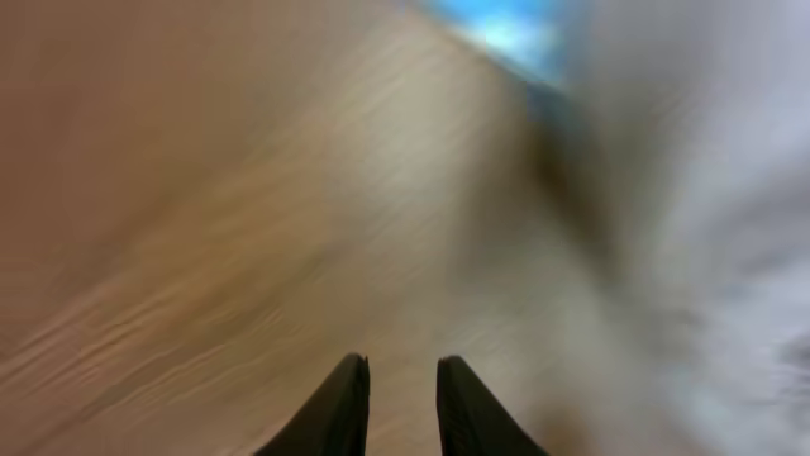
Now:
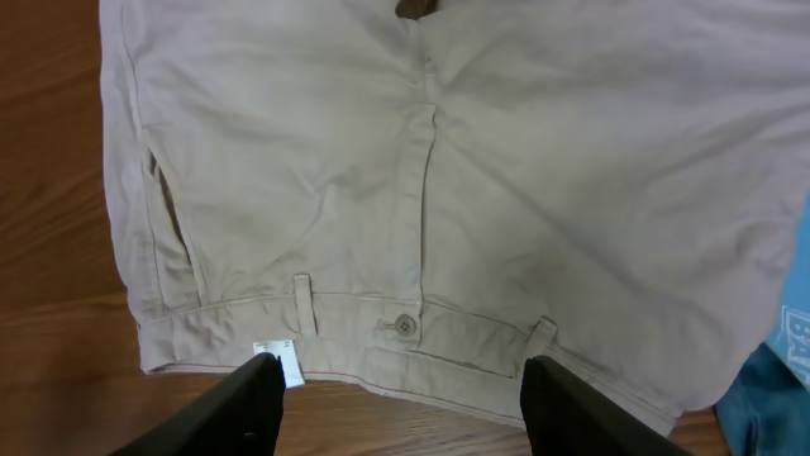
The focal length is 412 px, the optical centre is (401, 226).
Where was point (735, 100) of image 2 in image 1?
out of view
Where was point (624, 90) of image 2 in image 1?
out of view
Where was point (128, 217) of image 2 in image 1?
out of view
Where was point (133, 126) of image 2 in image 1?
out of view
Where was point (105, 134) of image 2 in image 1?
out of view
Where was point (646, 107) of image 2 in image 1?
out of view
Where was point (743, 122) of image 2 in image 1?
out of view
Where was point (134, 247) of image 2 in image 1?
out of view
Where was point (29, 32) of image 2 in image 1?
out of view
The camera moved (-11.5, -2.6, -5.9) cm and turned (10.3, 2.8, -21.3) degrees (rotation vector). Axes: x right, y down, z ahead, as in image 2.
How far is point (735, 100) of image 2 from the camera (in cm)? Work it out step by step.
Match in image 1: out of view, so can't triangulate
Depth by eye ≈ 24.6 cm
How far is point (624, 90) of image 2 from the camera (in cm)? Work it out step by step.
Match in image 1: out of view, so can't triangulate
Depth by eye ≈ 27.7 cm
